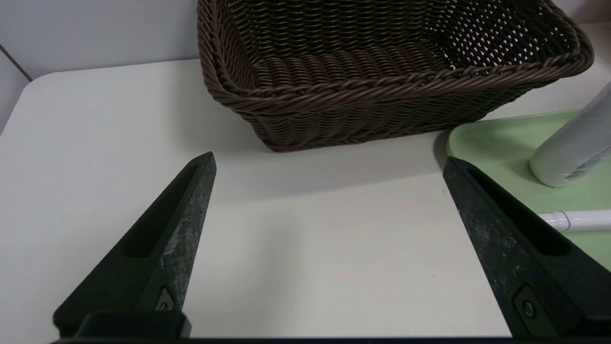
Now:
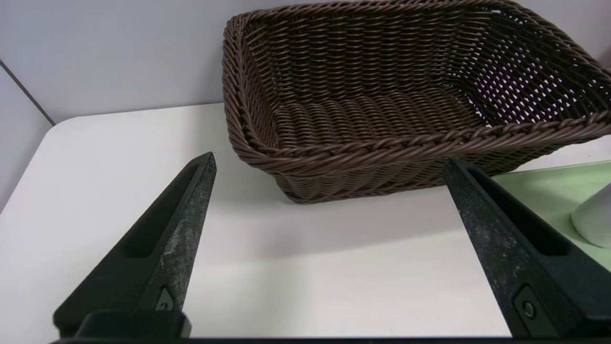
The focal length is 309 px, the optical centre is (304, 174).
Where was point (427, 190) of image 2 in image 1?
[399, 139]
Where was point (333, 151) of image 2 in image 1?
[303, 92]
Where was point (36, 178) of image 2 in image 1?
[18, 132]
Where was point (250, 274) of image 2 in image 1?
[230, 215]
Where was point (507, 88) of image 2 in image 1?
[479, 40]
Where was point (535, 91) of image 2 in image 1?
[504, 41]
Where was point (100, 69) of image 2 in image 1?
[75, 20]
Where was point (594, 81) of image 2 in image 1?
[555, 29]
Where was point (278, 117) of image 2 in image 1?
[257, 71]
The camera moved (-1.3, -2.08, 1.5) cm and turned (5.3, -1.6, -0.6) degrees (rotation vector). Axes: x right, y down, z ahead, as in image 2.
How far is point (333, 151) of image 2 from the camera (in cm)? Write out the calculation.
In image 1: (303, 92)
Lens distortion: small
Corrected for the turn = (303, 92) rotated by (-5.3, 1.6, 0.6) degrees = (312, 122)
Parallax in y = 122 − 151 = -29 px
Pixels from centre = 122 − 174 = -52 px
Depth = (focal length × move down − pixels from centre × move ahead) ÷ parallax = (309 × (-2.08) − (-52) × 1.5) ÷ (-29) = (-642.72 − (-78)) ÷ (-29) = -564.72 ÷ (-29) = 19.5 cm
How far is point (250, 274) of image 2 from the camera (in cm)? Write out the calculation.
In image 1: (230, 215)
Lens distortion: small
Corrected for the turn = (230, 215) rotated by (-5.3, 1.6, 0.6) degrees = (237, 243)
Parallax in y = 243 − 274 = -31 px
Pixels from centre = 243 − 174 = 69 px
Depth = (focal length × move down − pixels from centre × move ahead) ÷ parallax = (309 × (-2.08) − 69 × 1.5) ÷ (-31) = (-642.72 − 103.5) ÷ (-31) = -746.22 ÷ (-31) = 24.1 cm
